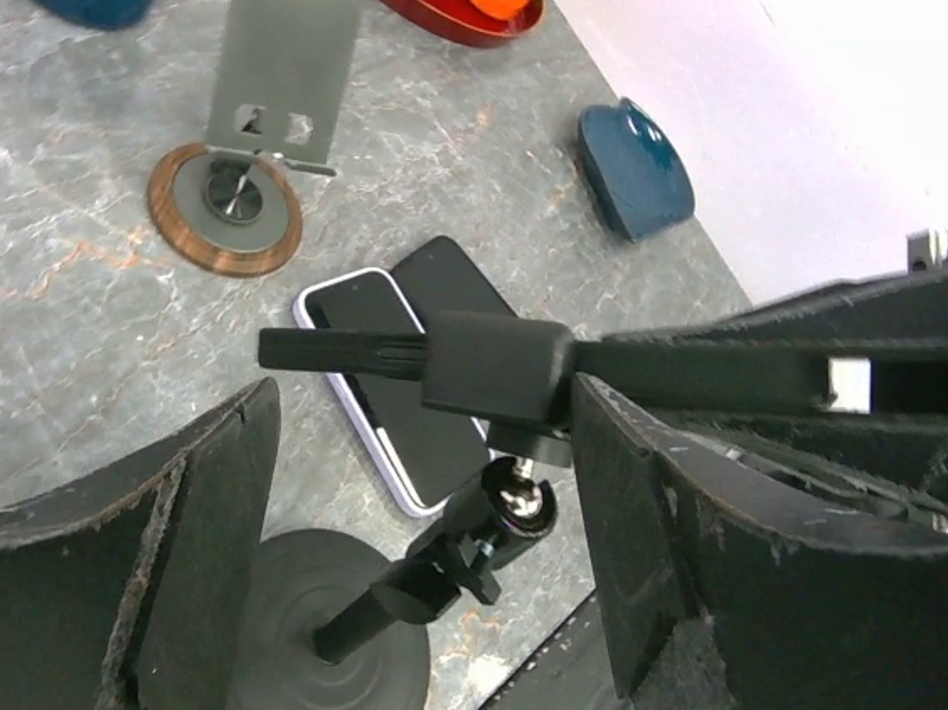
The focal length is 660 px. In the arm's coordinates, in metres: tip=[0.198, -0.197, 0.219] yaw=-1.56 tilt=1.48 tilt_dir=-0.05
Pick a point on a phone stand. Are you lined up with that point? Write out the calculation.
Phone stand: pixel (224, 206)
Going straight down, the gripper lands at: (169, 563)
Offset right in the picture: about -0.014 m (measured in the arm's xy plane; from this camera angle, the point appears right of the landing spot)
Offset up in the picture: about 0.195 m
Picture right, in the arm's axes = (cos(yaw), sin(yaw)) = (cos(-1.56), sin(-1.56)) = (0.011, -1.000)
Picture up, in the arm's axes = (-sin(yaw), cos(yaw)) = (1.000, 0.011)
Move = offset right * picture right + offset up * picture up = -0.014 * (0.011, -1.000) + 0.195 * (1.000, 0.011) = (0.195, 0.016) m
Target = tip + move = (0.198, -0.197) + (0.195, 0.016) = (0.393, -0.181) m
Distance to move = sqrt(0.195^2 + 0.016^2) = 0.196 m
Lined up (within 0.02 m)? 0.196 >= 0.02, so no
